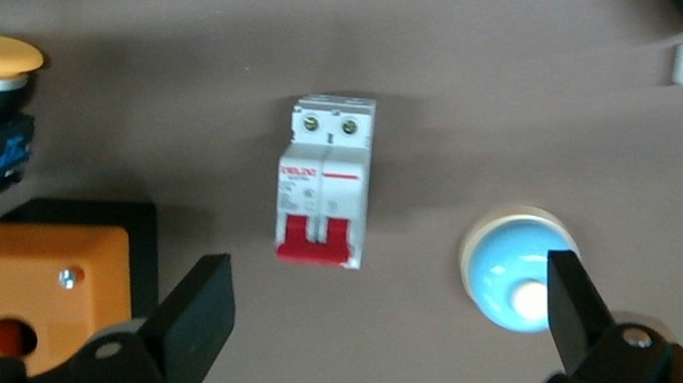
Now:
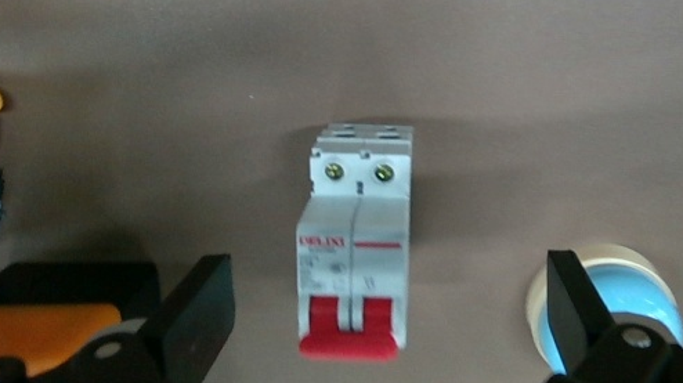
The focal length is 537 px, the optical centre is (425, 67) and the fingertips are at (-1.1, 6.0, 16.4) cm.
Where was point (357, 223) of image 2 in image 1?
[327, 160]
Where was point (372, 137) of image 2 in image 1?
[342, 102]
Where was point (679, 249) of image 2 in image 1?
[584, 212]
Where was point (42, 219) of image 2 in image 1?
[63, 160]
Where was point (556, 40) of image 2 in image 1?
[492, 38]
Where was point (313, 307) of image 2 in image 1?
[288, 223]
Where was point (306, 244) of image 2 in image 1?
[286, 172]
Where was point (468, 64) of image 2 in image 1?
[421, 53]
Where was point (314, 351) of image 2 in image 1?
[287, 256]
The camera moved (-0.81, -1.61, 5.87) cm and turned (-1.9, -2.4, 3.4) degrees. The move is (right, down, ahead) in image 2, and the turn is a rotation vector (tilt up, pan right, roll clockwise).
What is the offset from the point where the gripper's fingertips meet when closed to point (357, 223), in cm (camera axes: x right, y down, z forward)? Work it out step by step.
In image 1: (327, 160)
Lens distortion: small
Without the rotation = (327, 160) rotated by (1.9, 2.4, -3.4) degrees = (356, 146)
Shift in y = 146 − 223 = -77 px
Pixels from centre = 146 − 67 = 79 px
Depth = (focal length × move down − pixels from centre × move ahead) / shift = (537 × (-1.61) − 79 × 5.87) / (-77) = (-864.57 − 463.73) / (-77) = -1328.3 / (-77) = 17.3 cm
Right of the camera = (x − centre x) × depth / focal length = (357 − 425) × 17.3 / 537 = -2.2 cm
Down from the camera = (y − centre y) × depth / focal length = (223 − 67) × 17.3 / 537 = 5.0 cm
From the fingertips = (right, down, depth) − fingertips = (-2.2, 5.0, 17.3) − (-1.1, 6.0, 16.4) = (-1.1, -1.0, 0.9) cm
Between the fingers? maybe
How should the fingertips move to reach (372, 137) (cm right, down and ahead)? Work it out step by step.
In image 1: (342, 102)
Lens distortion: small
Without the rotation = (342, 102) rotated by (1.9, 2.4, -3.4) degrees = (367, 88)
Shift in y = 88 − 137 = -49 px
Pixels from centre = 88 − 67 = 21 px
Depth = (focal length × move down − pixels from centre × move ahead) / shift = (537 × (-1.61) − 21 × 5.87) / (-49) = (-864.57 − 123.27) / (-49) = -987.84 / (-49) = 20.2 cm
Right of the camera = (x − centre x) × depth / focal length = (372 − 425) × 20.2 / 537 = -2.0 cm
Down from the camera = (y − centre y) × depth / focal length = (137 − 67) × 20.2 / 537 = 2.6 cm
From the fingertips = (right, down, depth) − fingertips = (-2.0, 2.6, 20.2) − (-1.1, 6.0, 16.4) = (-0.9, -3.4, 3.8) cm
Between the fingers? no
